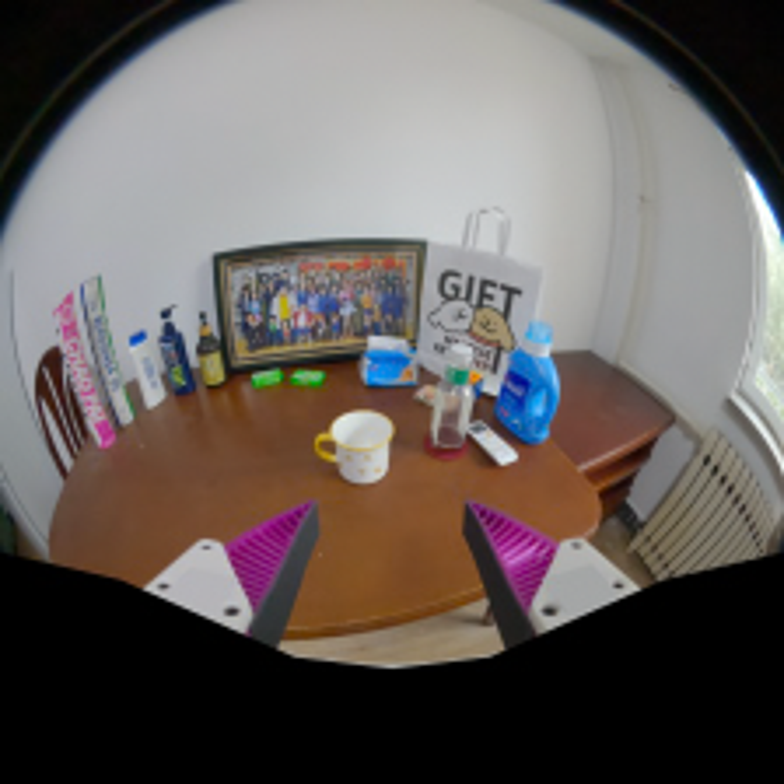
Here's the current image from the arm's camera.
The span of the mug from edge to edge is 5 inches.
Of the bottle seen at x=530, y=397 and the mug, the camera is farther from the bottle.
